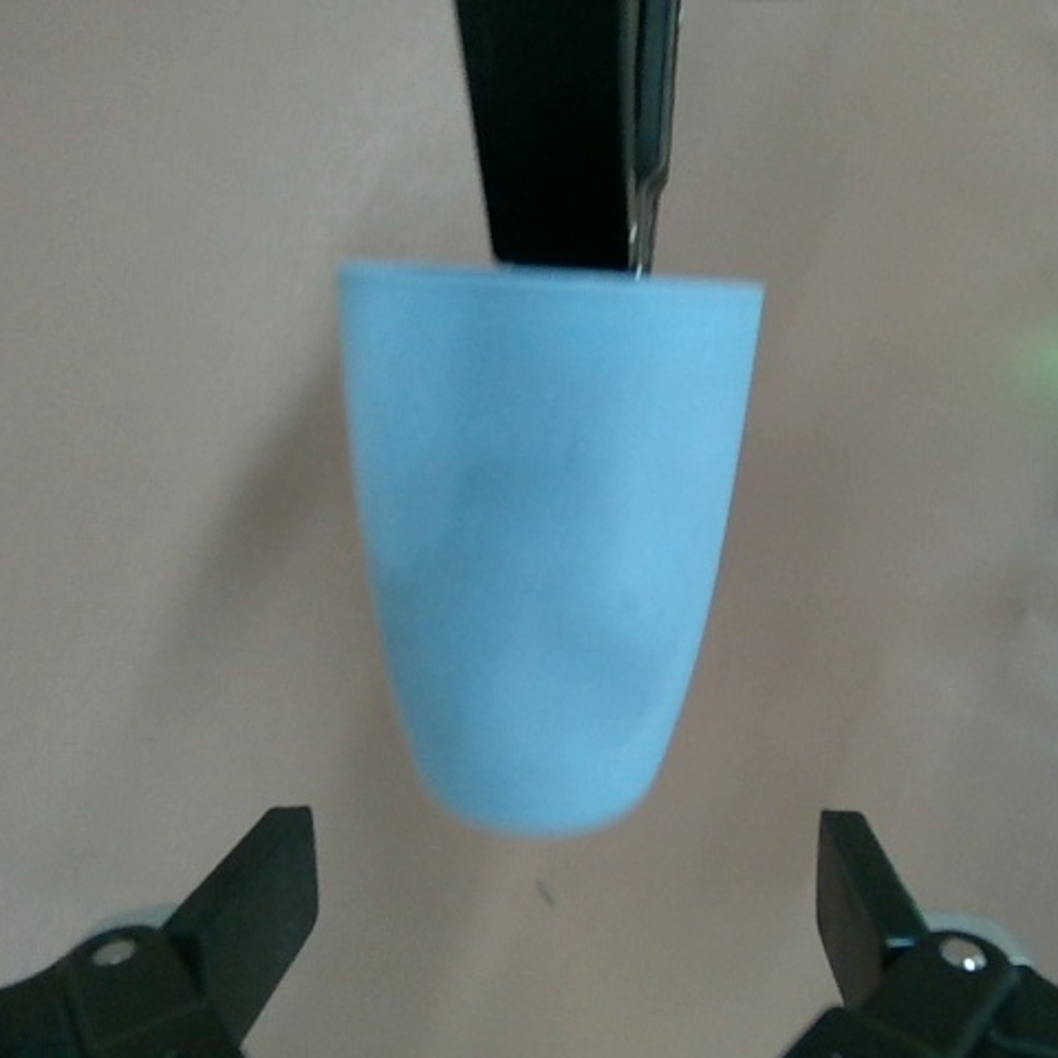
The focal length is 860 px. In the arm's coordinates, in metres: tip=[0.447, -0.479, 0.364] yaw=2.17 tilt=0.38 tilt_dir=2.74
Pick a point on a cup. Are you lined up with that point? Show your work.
Cup: pixel (547, 417)
Spot straight below the gripper: (510, 808)
Error right in the image ≈ -0.002 m
Error up in the image ≈ 0.088 m
Image right, in the arm's axes = (cos(yaw), sin(yaw)) = (cos(2.17), sin(2.17)) = (-0.564, 0.826)
Image up, in the arm's axes = (-sin(yaw), cos(yaw)) = (-0.826, -0.564)
Move = error right × image right + error up × image up = -0.002 × (-0.564, 0.826) + 0.088 × (-0.826, -0.564) = (-0.072, -0.051) m
Goal = tip + move = (0.447, -0.479) + (-0.072, -0.051) = (0.375, -0.530) m
Distance to move = √((-0.072)² + (-0.051)²) = 0.088 m
Lined up (within 0.02 m)? 0.088 ≥ 0.02, so no
